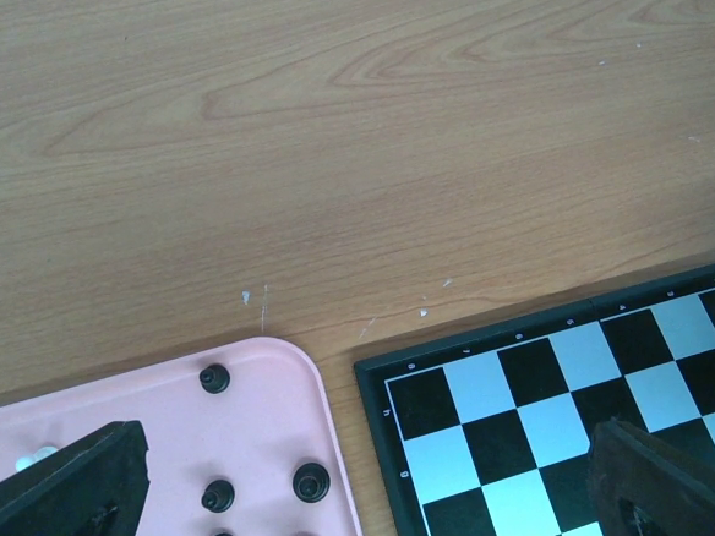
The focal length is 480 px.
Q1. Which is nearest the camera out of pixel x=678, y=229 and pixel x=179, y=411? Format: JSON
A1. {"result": "pixel x=179, y=411"}

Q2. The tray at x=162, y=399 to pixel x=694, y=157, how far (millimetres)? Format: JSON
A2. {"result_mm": 378}

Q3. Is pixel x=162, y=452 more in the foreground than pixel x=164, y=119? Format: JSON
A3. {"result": true}

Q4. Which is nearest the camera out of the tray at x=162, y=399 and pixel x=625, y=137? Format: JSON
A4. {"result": "tray at x=162, y=399"}

